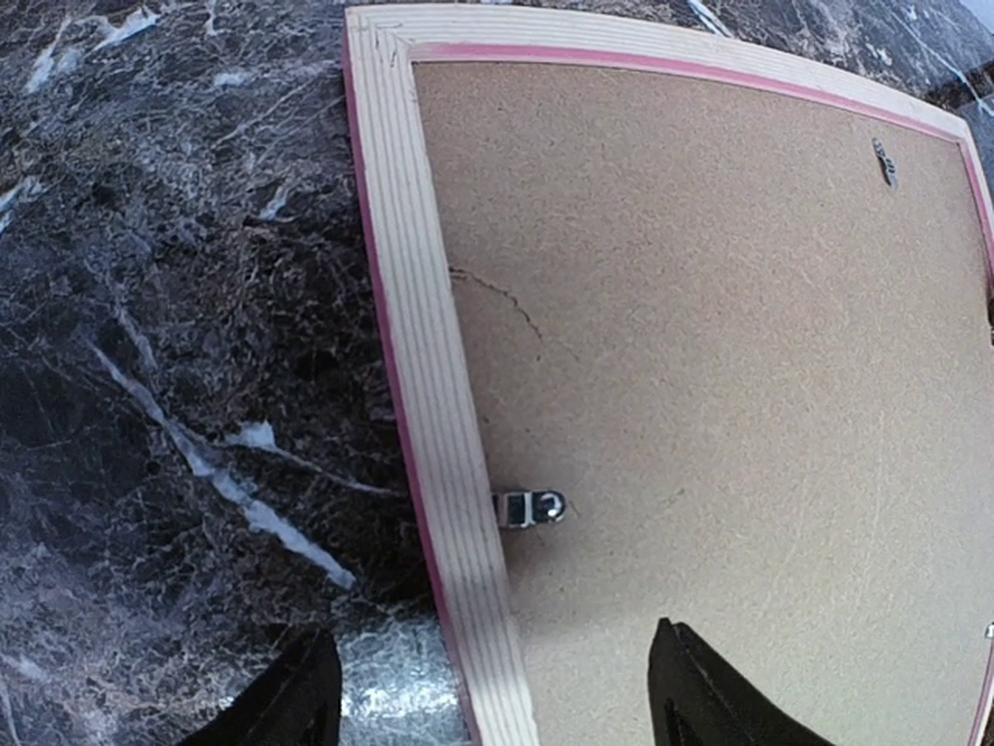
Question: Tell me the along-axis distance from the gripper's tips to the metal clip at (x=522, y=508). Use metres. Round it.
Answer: 0.03 m

